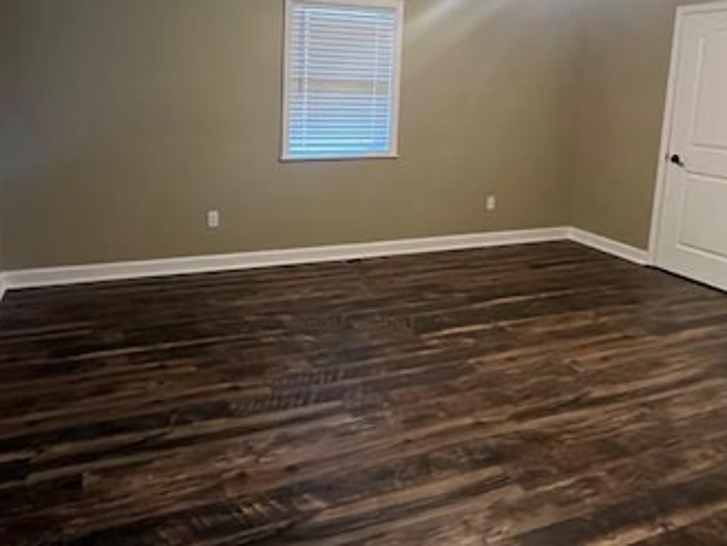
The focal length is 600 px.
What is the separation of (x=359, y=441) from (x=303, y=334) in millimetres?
1033

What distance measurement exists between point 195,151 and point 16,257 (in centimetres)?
138

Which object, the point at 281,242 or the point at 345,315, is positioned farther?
the point at 281,242

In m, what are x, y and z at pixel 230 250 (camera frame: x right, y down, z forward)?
(-1.02, -0.20, 4.54)

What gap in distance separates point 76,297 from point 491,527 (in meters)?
2.90

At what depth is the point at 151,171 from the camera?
13.5 ft

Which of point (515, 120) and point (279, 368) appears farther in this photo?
point (515, 120)

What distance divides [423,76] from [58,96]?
2.76 metres

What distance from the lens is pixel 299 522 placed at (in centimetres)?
217

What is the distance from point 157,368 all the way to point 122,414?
0.42 m

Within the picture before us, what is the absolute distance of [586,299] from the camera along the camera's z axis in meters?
4.35

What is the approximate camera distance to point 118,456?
2.41m

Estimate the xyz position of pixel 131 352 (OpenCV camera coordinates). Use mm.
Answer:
(-1227, 392, 3202)

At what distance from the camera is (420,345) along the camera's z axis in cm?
352

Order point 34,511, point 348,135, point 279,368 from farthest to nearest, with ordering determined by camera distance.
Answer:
point 348,135 > point 279,368 > point 34,511

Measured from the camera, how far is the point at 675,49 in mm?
4585

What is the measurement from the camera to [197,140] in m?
4.17

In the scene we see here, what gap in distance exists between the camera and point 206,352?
3.27m

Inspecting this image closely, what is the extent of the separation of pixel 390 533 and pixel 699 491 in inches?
46.8

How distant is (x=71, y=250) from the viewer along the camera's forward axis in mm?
4071

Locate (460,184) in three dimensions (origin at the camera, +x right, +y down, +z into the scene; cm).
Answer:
(83, -80, 526)

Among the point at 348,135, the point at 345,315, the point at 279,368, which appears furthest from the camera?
the point at 348,135
